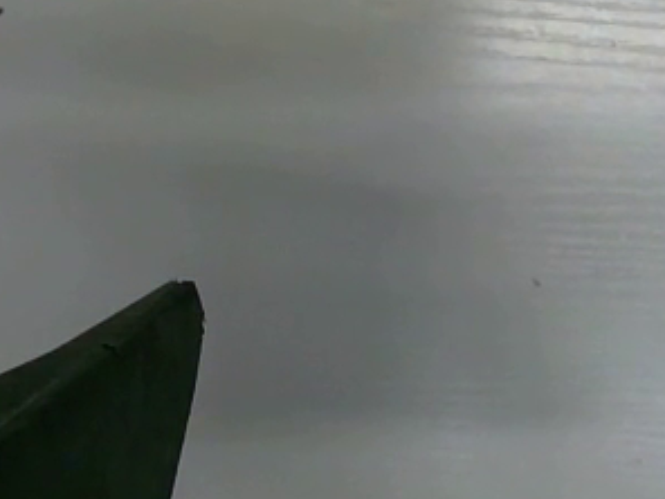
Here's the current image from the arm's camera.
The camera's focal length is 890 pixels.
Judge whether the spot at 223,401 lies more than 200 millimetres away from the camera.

yes

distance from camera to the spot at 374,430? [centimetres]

27.4 centimetres

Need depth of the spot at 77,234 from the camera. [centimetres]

27.0 centimetres

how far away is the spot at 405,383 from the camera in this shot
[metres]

0.270 metres

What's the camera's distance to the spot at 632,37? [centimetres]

24.1 centimetres

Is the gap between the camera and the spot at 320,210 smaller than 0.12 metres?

no

